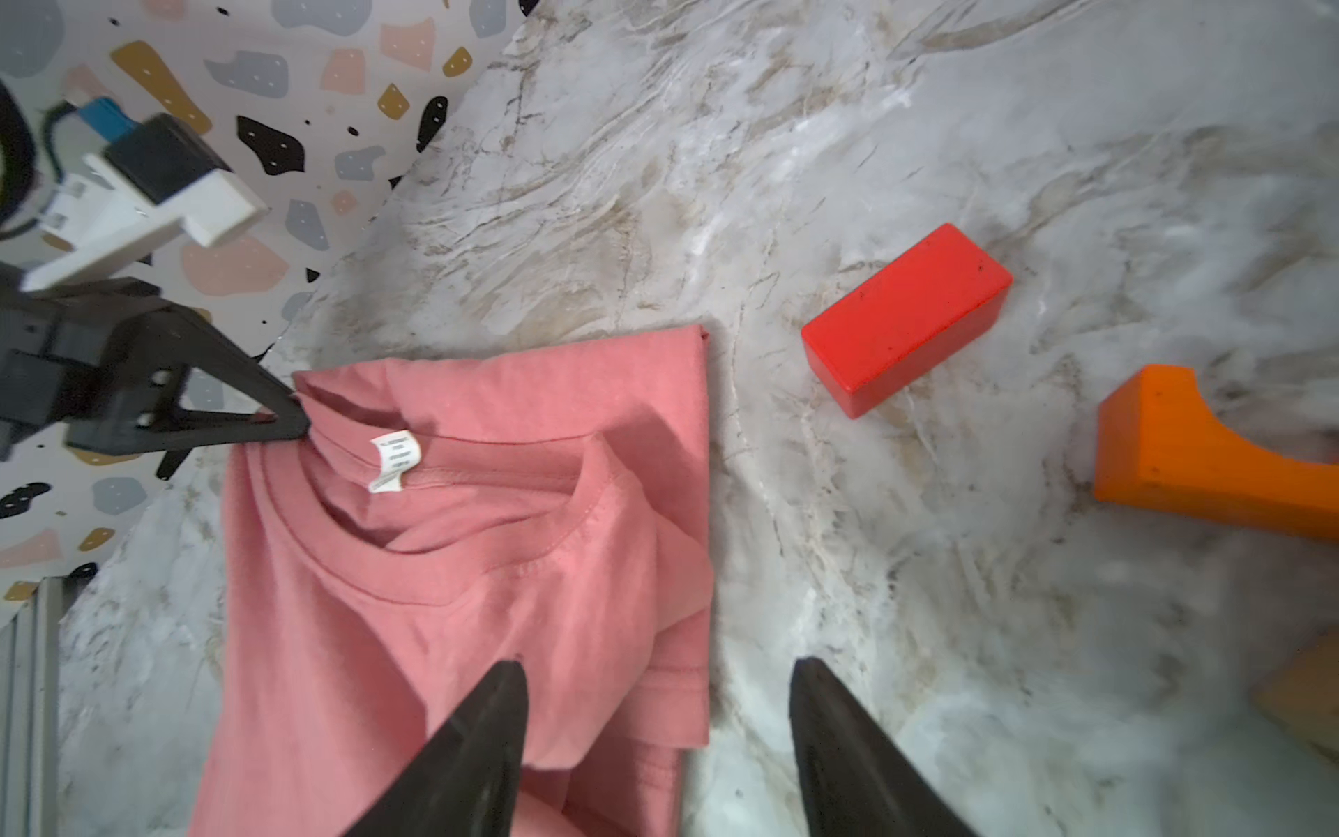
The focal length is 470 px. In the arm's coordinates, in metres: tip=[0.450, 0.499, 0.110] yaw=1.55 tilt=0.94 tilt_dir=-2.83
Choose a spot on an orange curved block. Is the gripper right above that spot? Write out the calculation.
Orange curved block: at (1194, 457)
Going straight down, the gripper lands at: (758, 660)
Offset right in the picture ≈ 0.118 m
Offset up in the picture ≈ 0.045 m
Picture right, in the arm's axes = (cos(yaw), sin(yaw)) = (cos(1.55), sin(1.55)) = (0.021, 1.000)
Picture up, in the arm's axes = (-sin(yaw), cos(yaw)) = (-1.000, 0.021)
Move = offset right × picture right + offset up × picture up = 0.118 × (0.021, 1.000) + 0.045 × (-1.000, 0.021) = (-0.043, 0.119) m
Goal = tip + move = (0.450, 0.499) + (-0.043, 0.119) = (0.407, 0.618) m
Distance to move = √((-0.043)² + 0.119²) = 0.127 m
Lined up (within 0.02 m)? 0.127 ≥ 0.02, so no
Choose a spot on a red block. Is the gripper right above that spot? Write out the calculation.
Red block: at (904, 318)
Going straight down, the gripper lands at: (758, 660)
Offset right in the picture ≈ 0.063 m
Offset up in the picture ≈ 0.095 m
Picture right, in the arm's axes = (cos(yaw), sin(yaw)) = (cos(1.55), sin(1.55)) = (0.021, 1.000)
Picture up, in the arm's axes = (-sin(yaw), cos(yaw)) = (-1.000, 0.021)
Move = offset right × picture right + offset up × picture up = 0.063 × (0.021, 1.000) + 0.095 × (-1.000, 0.021) = (-0.094, 0.065) m
Goal = tip + move = (0.450, 0.499) + (-0.094, 0.065) = (0.356, 0.564) m
Distance to move = √((-0.094)² + 0.065²) = 0.114 m
Lined up (within 0.02 m)? 0.114 ≥ 0.02, so no
